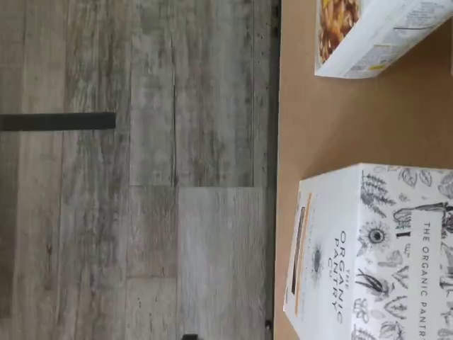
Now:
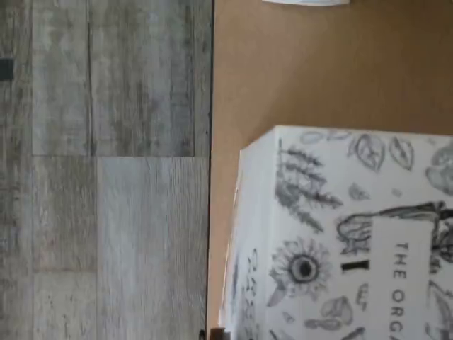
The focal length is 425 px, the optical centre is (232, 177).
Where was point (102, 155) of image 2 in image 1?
[182, 186]
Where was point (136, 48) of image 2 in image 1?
[210, 105]
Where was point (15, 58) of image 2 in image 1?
[117, 112]
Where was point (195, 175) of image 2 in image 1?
[254, 201]
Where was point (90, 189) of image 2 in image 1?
[173, 212]
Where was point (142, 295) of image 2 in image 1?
[212, 296]
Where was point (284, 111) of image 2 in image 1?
[331, 153]
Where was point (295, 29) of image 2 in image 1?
[338, 95]
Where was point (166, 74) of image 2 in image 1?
[232, 124]
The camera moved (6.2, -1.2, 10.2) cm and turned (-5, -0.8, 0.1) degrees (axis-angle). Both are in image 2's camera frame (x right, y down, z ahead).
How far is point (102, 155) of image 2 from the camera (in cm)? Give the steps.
In image 1: (182, 186)
Lens distortion: small
Corrected for the turn = (182, 186) rotated by (5, 0.8, -0.1) degrees = (188, 149)
Parallax in x = 188 - 102 = 86 px
Pixels from centre = 188 - 232 = -44 px
Depth = (focal length * move right - pixels from centre * move ahead) / parallax = (425 * 6.2 - (-44) * 10.2) / 86 = (2635 - (-448.8)) / 86 = 3083.8 / 86 = 35.9 cm
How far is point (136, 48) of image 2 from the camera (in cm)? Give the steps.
In image 1: (210, 105)
Lens distortion: small
Corrected for the turn = (210, 105) rotated by (5, 0.8, -0.1) degrees = (215, 66)
Parallax in x = 215 - 136 = 79 px
Pixels from centre = 215 - 232 = -17 px
Depth = (focal length * move right - pixels from centre * move ahead) / parallax = (425 * 6.2 - (-17) * 10.2) / 79 = (2635 - (-173.4)) / 79 = 2808.4 / 79 = 35.5 cm
